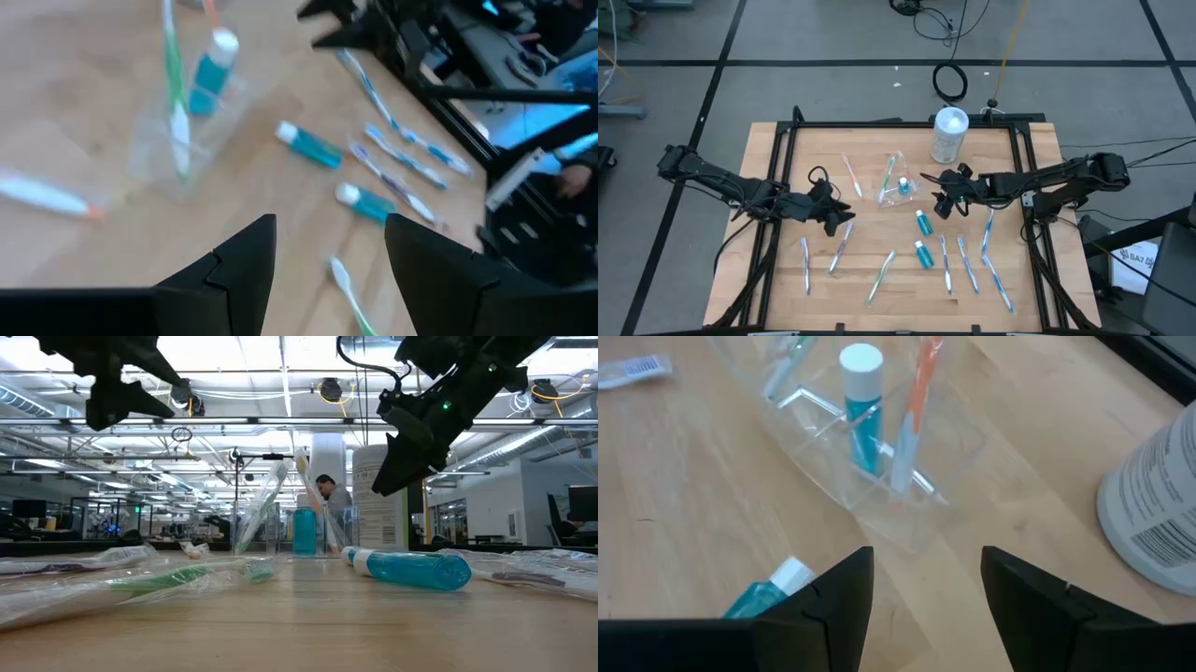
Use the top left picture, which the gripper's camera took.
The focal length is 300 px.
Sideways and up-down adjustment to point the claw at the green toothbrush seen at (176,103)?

Roughly 108 millimetres to the left and 25 millimetres up.

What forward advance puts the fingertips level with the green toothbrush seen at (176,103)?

The green toothbrush seen at (176,103): 142 millimetres.

